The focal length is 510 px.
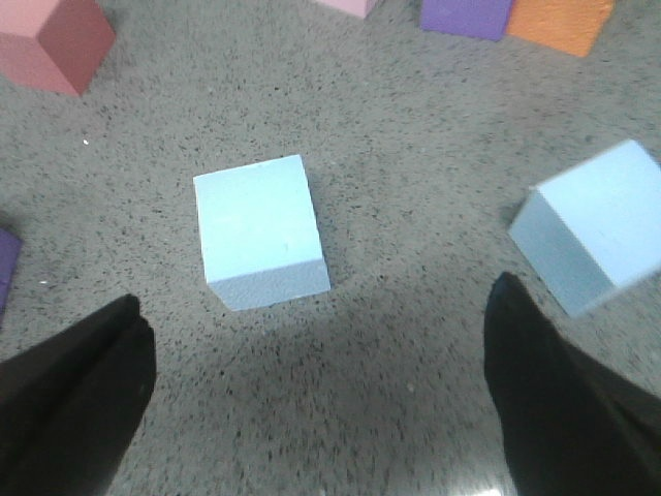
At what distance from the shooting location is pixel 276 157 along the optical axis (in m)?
0.34

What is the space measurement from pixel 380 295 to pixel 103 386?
225mm

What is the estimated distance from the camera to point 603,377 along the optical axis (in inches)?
3.09

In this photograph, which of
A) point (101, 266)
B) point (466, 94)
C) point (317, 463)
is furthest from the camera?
point (466, 94)

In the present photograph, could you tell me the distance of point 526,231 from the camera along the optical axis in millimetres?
286

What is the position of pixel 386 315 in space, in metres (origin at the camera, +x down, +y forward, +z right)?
(0.052, 0.293, 0.032)

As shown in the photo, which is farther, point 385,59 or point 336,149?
point 385,59

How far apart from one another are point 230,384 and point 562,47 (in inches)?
12.45

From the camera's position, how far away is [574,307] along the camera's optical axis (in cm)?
27.5

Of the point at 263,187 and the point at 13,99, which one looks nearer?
the point at 263,187

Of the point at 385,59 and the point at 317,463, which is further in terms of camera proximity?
the point at 385,59

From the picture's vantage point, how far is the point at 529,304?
9.8 cm

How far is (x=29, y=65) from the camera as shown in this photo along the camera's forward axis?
355 millimetres

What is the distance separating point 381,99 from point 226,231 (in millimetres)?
162

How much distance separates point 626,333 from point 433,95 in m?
0.19

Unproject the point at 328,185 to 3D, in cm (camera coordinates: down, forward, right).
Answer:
(-2.6, 33.1, -0.2)

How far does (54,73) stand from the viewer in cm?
35.6

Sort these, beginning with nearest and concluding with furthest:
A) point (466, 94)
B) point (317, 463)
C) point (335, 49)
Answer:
point (317, 463)
point (466, 94)
point (335, 49)

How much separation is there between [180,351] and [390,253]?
0.14 metres

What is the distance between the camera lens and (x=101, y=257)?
0.32 metres

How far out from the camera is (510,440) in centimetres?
9.4

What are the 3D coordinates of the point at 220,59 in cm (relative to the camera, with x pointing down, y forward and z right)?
(-12.5, 38.3, -8.3)

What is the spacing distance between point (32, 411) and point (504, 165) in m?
0.31
